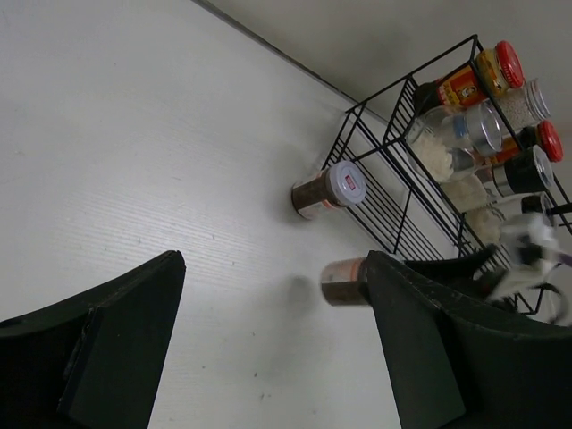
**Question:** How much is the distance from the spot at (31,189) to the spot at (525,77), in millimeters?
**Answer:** 806 mm

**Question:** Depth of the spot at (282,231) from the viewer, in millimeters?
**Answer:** 500 mm

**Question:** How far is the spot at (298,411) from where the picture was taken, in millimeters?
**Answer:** 444 mm

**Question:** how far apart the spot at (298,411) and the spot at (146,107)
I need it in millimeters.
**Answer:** 420 mm

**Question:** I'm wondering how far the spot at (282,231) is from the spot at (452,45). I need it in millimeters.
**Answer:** 436 mm

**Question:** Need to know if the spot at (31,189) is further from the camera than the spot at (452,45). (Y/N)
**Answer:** N

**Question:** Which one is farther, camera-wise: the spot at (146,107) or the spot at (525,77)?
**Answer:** the spot at (525,77)

